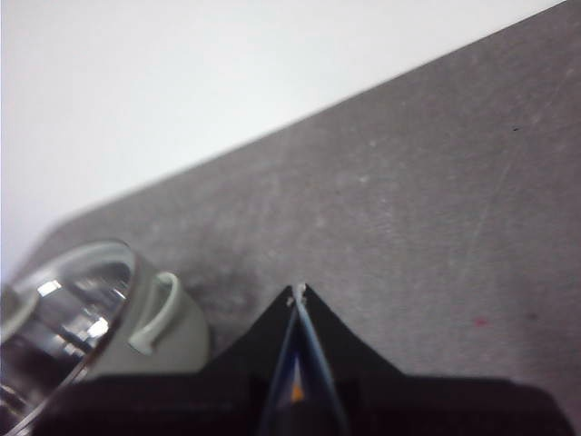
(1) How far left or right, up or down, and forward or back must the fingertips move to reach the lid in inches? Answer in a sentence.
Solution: The arm brings its fingertips to the lid by translating the gripper 10.7 inches left, 7.9 inches down and 11.5 inches forward.
